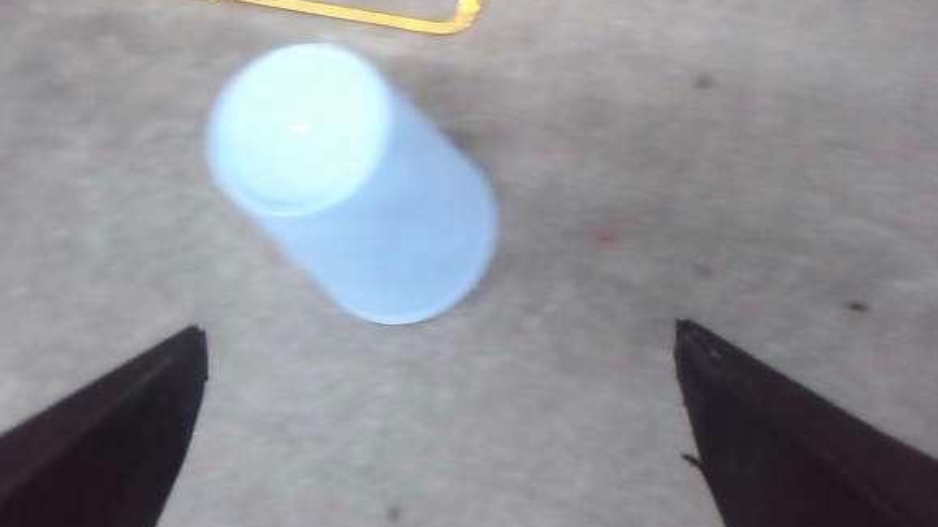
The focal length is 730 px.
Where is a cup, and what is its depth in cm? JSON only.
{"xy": [321, 151], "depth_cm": 21.1}
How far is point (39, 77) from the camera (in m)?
0.387
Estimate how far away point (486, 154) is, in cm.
31.6
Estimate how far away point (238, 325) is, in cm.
31.5
